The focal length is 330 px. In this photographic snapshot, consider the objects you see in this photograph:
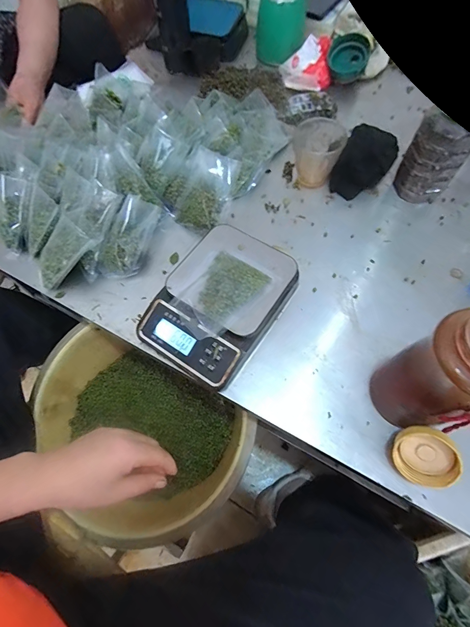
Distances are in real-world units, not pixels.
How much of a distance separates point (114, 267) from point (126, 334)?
111 millimetres

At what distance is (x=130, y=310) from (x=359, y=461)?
1.224 feet

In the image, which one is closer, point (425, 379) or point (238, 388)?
point (425, 379)

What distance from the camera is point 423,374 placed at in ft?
1.139

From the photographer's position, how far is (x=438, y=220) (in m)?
0.552

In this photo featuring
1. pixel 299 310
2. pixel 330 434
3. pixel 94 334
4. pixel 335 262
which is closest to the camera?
pixel 330 434

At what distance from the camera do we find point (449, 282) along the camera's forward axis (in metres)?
0.502

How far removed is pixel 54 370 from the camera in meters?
0.559

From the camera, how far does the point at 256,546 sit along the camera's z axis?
373mm

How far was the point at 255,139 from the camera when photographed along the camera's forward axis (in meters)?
0.579

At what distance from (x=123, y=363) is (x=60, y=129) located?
0.422m

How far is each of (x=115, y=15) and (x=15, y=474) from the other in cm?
195.3

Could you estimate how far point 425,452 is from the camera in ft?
1.233

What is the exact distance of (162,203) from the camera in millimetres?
571

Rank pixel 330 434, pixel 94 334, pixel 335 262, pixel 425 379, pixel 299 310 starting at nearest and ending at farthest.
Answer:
pixel 425 379, pixel 330 434, pixel 299 310, pixel 335 262, pixel 94 334

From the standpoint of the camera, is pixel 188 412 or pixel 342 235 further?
pixel 188 412

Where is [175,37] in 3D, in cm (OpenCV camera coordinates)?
(-13.0, -59.7, 70.8)

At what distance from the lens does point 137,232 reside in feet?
1.628

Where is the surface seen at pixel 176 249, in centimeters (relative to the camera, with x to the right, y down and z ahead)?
(-9.9, -10.8, 54.9)

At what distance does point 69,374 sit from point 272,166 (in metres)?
0.536

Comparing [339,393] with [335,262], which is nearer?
[339,393]

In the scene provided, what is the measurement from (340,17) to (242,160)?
51.6 cm

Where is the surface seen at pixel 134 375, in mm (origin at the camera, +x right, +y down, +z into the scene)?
(-195, 120, 634)
